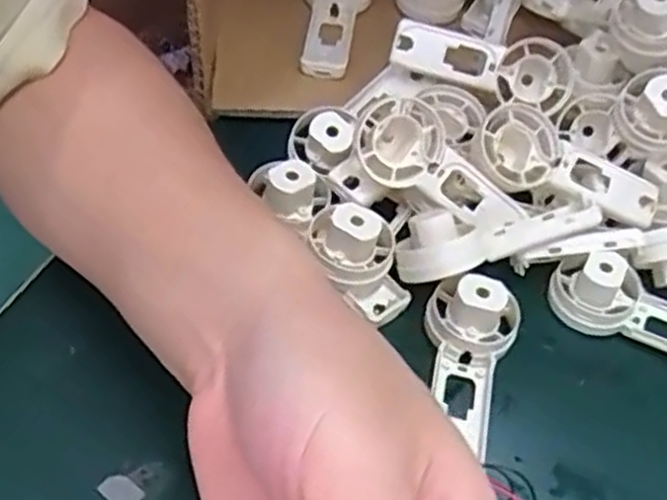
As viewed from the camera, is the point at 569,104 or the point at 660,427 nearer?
the point at 660,427

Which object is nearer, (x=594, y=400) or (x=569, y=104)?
(x=594, y=400)

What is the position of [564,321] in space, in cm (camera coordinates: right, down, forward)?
(10.5, 3.3, 35.1)

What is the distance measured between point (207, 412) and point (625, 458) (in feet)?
0.61

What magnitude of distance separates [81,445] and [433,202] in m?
0.18

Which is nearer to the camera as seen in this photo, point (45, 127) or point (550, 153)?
point (45, 127)

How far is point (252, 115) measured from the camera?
0.41m

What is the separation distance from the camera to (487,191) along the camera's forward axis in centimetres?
35.7

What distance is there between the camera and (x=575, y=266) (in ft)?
1.19

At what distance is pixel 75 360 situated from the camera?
317 mm

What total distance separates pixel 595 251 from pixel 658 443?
0.284ft

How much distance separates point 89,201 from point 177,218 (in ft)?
0.13

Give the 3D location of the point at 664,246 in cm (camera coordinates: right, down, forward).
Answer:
(14.7, -0.2, 34.1)

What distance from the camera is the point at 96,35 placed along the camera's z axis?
1.094 ft

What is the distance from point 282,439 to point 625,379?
220 millimetres

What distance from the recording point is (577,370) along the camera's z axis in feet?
1.12

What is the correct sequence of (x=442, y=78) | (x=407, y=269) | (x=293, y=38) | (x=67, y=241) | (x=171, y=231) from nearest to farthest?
(x=171, y=231) → (x=67, y=241) → (x=407, y=269) → (x=442, y=78) → (x=293, y=38)

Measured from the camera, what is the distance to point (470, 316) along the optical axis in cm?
32.5

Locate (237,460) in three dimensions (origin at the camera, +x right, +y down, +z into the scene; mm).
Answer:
(-26, 57, 211)

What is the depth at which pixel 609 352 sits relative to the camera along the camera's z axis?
13.63 inches

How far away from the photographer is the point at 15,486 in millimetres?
285

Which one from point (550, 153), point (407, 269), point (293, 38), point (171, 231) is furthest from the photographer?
point (293, 38)

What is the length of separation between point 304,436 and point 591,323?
0.22 metres
